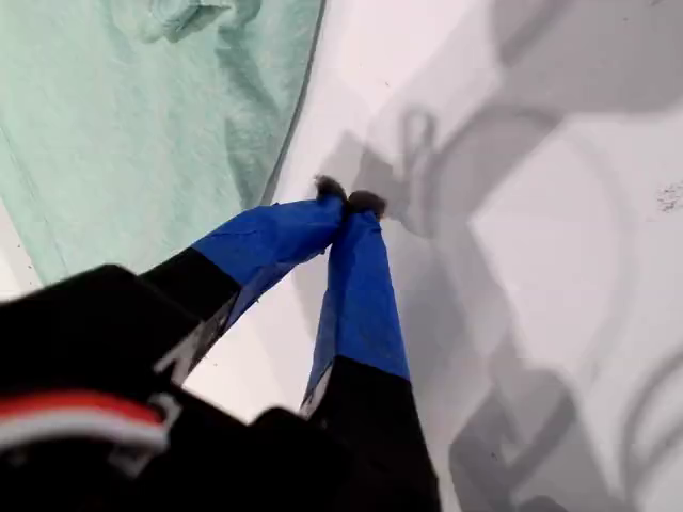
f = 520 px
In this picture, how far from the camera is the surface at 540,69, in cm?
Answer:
12.2
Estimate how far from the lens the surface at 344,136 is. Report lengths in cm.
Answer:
16.0
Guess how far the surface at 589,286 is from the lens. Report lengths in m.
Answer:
0.131
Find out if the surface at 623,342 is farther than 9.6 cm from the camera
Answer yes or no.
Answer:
yes
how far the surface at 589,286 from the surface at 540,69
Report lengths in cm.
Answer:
5.4
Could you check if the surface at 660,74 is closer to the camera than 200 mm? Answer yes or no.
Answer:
yes
